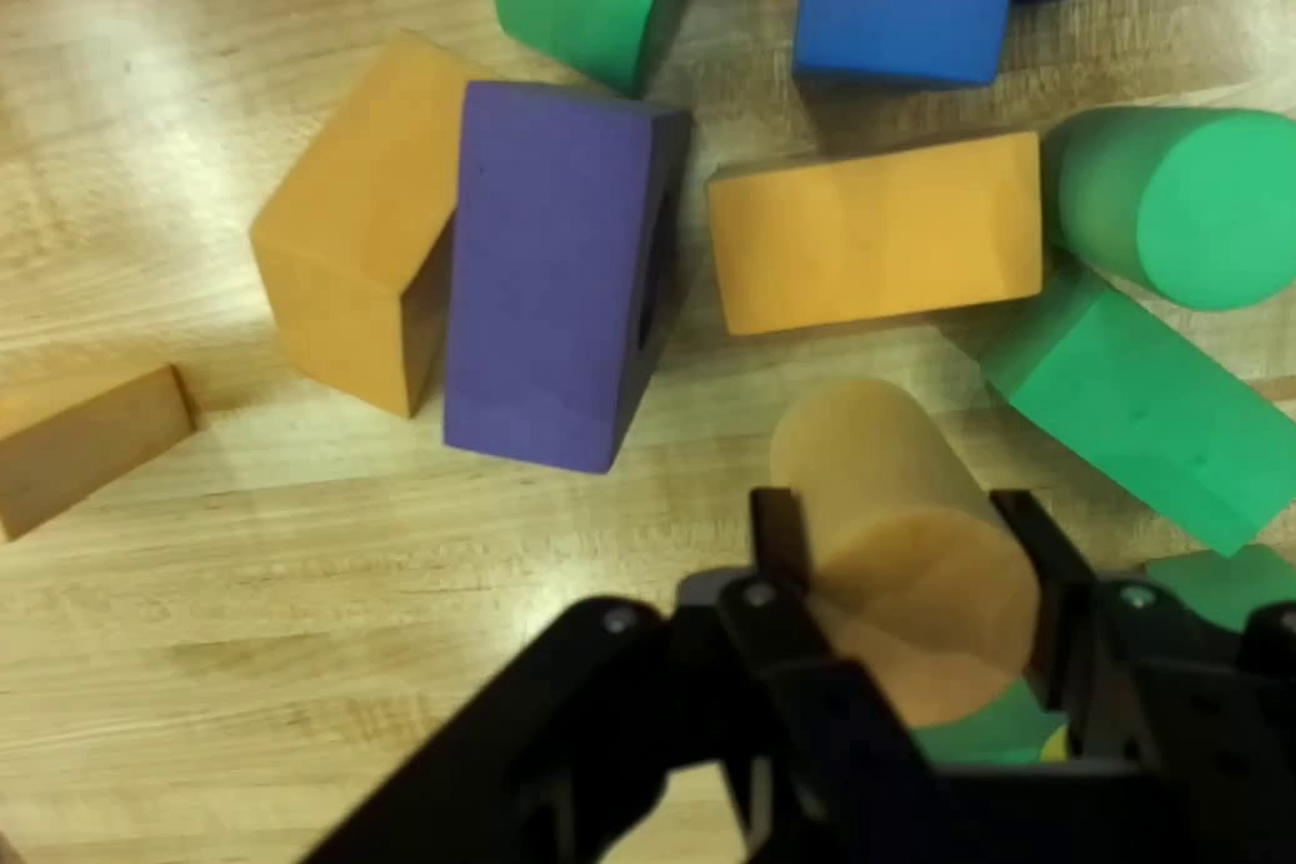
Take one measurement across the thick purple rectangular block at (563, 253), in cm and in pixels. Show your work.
Physical span ≈ 7.4 cm
Opposite edges: (542, 463), (580, 91)
Span in pixels = √((580 - 542)² + (463 - 91)²) = 374 px
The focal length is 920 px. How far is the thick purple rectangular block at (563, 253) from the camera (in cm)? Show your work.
Distance from the camera = focal length · physical span / span in pixels = 920 · 7.4 / 374 = 18.2 cm
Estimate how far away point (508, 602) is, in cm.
29.3
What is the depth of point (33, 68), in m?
0.246
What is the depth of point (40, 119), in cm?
25.0
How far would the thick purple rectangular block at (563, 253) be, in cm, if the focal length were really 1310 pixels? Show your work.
Distance from the camera = focal length · physical span / span in pixels = 1310 · 7.4 / 374 = 25.9 cm
